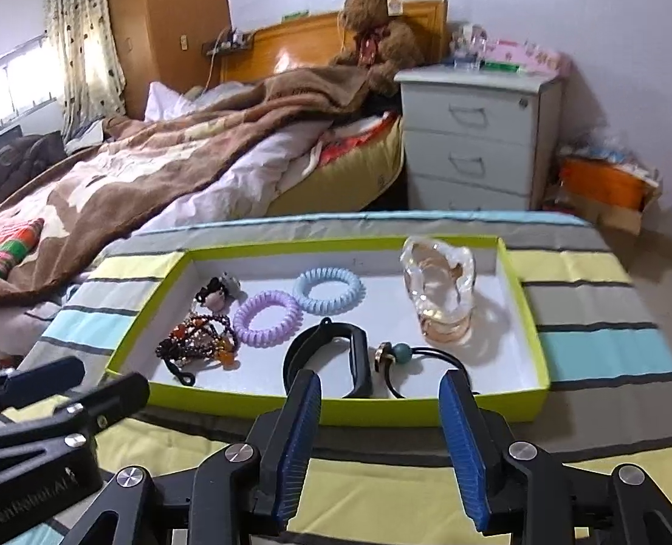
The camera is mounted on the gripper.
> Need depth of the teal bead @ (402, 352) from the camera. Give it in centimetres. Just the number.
22.5
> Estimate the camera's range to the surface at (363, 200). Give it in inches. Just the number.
40.3
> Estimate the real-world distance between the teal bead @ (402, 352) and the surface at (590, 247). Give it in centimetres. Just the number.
23.2
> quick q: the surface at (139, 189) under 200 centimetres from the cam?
yes
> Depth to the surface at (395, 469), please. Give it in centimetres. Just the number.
17.6
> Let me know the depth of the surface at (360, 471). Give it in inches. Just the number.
7.0
